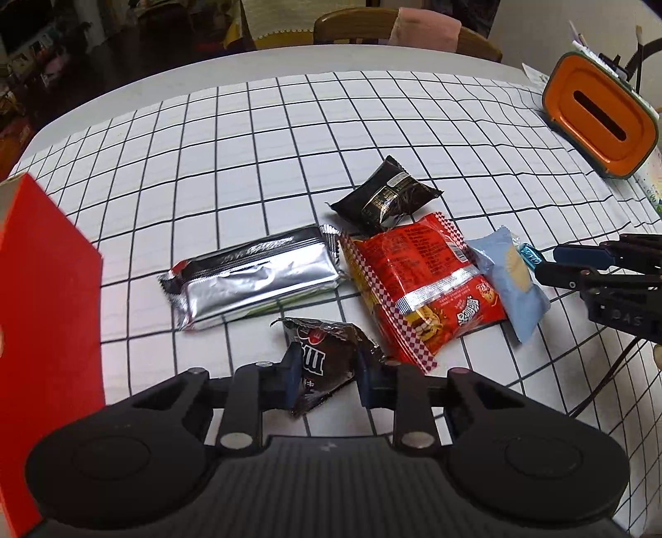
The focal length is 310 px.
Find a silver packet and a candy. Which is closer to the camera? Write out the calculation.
Silver packet: pixel (257, 277), depth ≈ 19.3 cm
Candy: pixel (531, 255), depth ≈ 22.5 cm
Compare the depths: 19.3 < 22.5
Closer to the camera: silver packet
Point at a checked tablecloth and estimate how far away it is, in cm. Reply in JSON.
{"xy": [248, 145], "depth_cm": 27.8}
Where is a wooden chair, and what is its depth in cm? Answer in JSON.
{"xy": [355, 25], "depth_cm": 50.1}
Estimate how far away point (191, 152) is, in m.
0.272
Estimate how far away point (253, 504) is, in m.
0.041
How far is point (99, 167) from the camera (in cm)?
26.4
